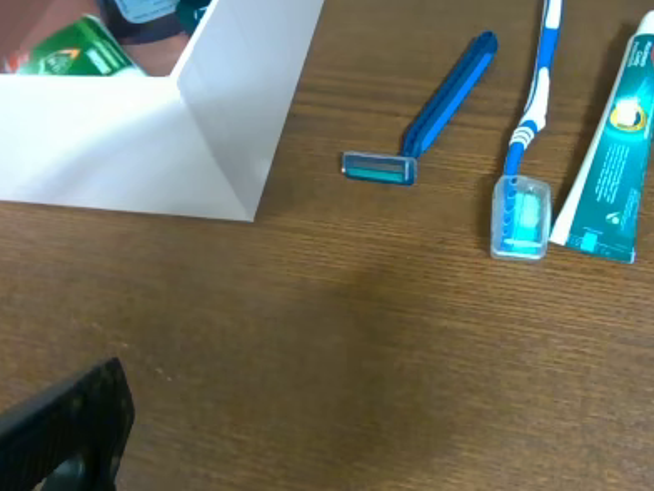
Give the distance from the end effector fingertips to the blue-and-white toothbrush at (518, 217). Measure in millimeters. 148 mm
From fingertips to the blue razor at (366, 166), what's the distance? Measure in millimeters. 173 mm
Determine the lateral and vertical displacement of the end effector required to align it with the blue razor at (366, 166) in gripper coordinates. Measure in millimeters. left by 12 mm; down by 28 mm
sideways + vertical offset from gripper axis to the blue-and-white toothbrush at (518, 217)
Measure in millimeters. right by 54 mm; down by 36 mm
